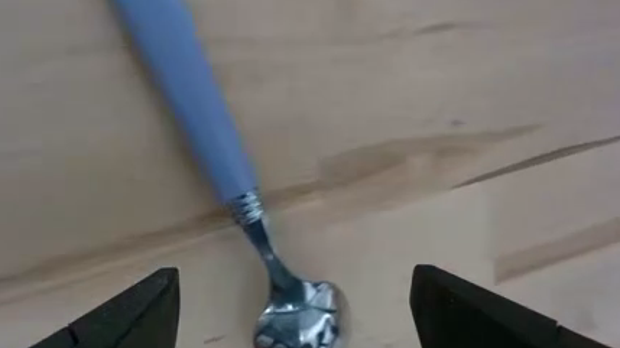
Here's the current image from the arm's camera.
<question>Work out whether the point at (x=552, y=168) or the spoon near (x=221, y=169) is the more distant one.
A: the point at (x=552, y=168)
B: the spoon near (x=221, y=169)</question>
<answer>A</answer>
<question>Is the point at (x=448, y=211) further back in the scene than the point at (x=23, y=127)?
A: Yes
B: No</question>
<answer>A</answer>
<question>Does the point at (x=142, y=130) or the point at (x=489, y=191) sit farther from the camera?
A: the point at (x=489, y=191)
B: the point at (x=142, y=130)</question>
<answer>A</answer>
<question>What distance separates the point at (x=112, y=25) from the camera?
A: 0.246 m
B: 0.128 m</question>
<answer>B</answer>
<question>How far are the point at (x=142, y=130) and the spoon near (x=221, y=169) from each other?
A: 0.014 m
B: 0.027 m
C: 0.052 m</question>
<answer>B</answer>
